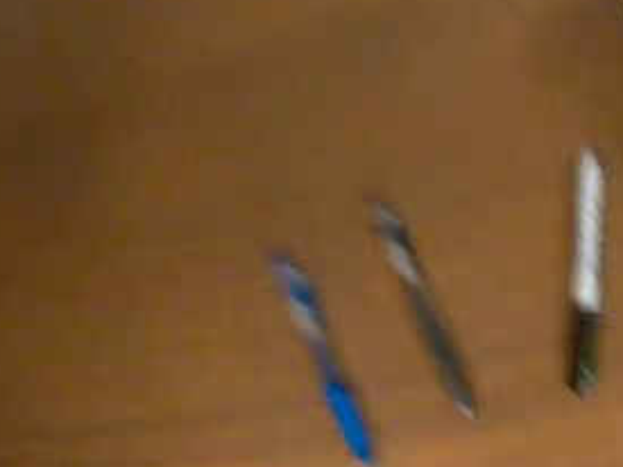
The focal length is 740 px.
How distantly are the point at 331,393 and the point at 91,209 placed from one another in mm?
222

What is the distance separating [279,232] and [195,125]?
3.97 inches

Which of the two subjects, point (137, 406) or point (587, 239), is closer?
point (587, 239)

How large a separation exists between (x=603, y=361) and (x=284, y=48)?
0.29 m

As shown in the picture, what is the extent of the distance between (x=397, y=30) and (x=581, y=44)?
0.389ft

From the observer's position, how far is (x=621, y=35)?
42.7cm

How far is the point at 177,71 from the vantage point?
54.3 cm

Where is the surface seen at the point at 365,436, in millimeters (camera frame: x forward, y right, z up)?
(431, 33, -120)

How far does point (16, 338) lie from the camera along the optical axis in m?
0.55

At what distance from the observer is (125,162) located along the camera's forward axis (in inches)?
21.39

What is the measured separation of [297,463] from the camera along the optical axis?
448 mm

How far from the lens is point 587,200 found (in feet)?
1.35

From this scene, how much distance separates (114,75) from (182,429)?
10.07 inches

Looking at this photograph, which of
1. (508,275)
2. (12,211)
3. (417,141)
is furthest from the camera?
(12,211)

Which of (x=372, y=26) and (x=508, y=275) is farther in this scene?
(x=372, y=26)

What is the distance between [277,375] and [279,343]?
0.065 ft

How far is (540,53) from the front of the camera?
1.460ft

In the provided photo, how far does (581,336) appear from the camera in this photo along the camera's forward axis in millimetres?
394

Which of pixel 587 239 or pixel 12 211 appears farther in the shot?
pixel 12 211

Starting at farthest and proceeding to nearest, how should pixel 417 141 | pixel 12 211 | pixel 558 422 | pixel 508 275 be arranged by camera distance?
pixel 12 211, pixel 417 141, pixel 508 275, pixel 558 422

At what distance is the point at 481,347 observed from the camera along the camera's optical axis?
0.42m

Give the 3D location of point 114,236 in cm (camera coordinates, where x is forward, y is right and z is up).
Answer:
(53.3, -13.1, -0.3)

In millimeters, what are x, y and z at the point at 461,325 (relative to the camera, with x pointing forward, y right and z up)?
(428, 89, -54)
